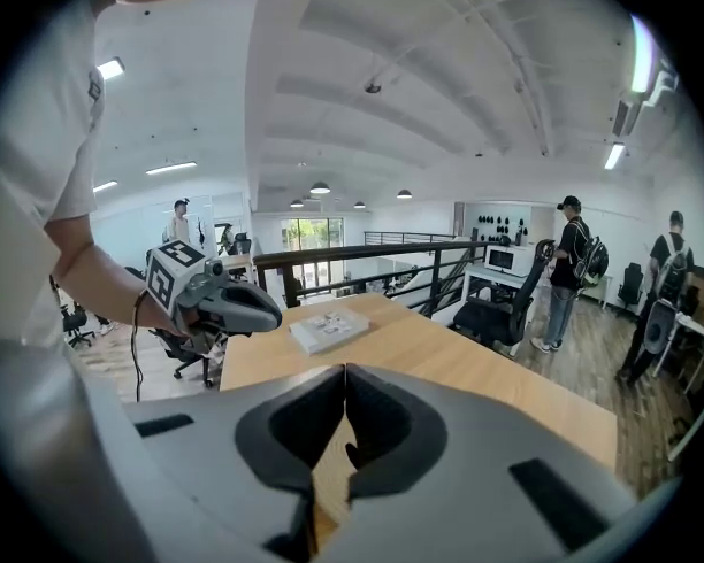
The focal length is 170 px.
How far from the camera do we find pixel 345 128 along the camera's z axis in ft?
10.756

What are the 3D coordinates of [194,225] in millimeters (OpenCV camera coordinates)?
(-4192, -1501, 3530)

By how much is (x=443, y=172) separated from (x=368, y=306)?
662.0 cm

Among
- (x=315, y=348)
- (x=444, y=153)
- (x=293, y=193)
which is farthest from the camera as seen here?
(x=293, y=193)

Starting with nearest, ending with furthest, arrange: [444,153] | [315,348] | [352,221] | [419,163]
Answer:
[315,348] → [444,153] → [419,163] → [352,221]

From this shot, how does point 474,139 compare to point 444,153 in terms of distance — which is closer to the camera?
point 474,139

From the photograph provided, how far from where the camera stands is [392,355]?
514 mm

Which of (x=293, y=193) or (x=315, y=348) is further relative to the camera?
(x=293, y=193)

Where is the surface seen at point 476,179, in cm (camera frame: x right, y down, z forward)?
(404.0, -325.2, 444.5)

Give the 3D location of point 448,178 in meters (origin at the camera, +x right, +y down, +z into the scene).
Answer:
(3.384, -3.583, 5.136)

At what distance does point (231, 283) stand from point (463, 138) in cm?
569.3

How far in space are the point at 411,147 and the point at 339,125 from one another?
7.476ft

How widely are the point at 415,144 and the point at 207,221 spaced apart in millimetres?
6176

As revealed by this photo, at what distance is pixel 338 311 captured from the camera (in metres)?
0.733

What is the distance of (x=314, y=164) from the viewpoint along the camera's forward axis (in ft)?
16.533

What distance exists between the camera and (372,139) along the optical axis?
383.1cm

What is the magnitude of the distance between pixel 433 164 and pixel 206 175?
284.87 inches

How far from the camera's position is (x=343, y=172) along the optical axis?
5793 millimetres

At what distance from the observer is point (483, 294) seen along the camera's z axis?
8.381 feet

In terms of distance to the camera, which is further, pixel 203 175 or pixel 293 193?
pixel 293 193

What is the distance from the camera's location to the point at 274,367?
0.461m

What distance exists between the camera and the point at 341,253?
1.035 metres

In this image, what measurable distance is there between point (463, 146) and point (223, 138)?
6144 millimetres
